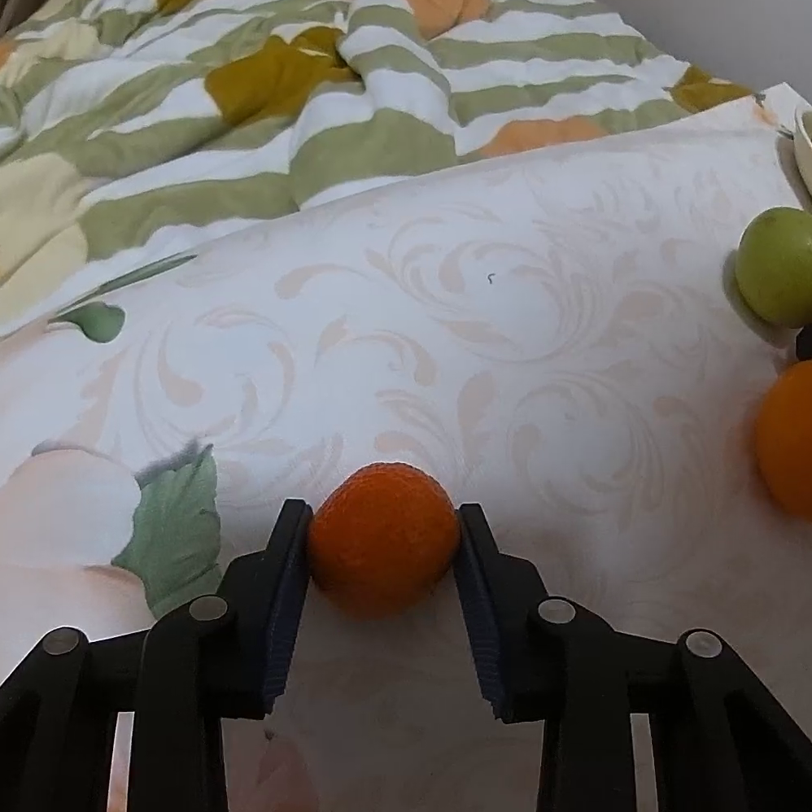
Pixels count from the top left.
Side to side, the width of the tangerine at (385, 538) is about 1.3 inches.
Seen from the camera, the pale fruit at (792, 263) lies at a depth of 5.4 inches.
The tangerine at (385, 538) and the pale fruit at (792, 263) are 7.0 inches apart.
